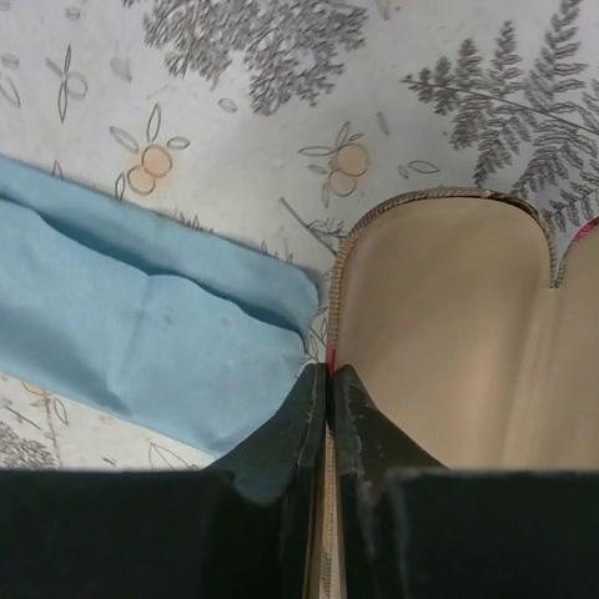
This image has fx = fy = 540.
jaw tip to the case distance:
88 millimeters
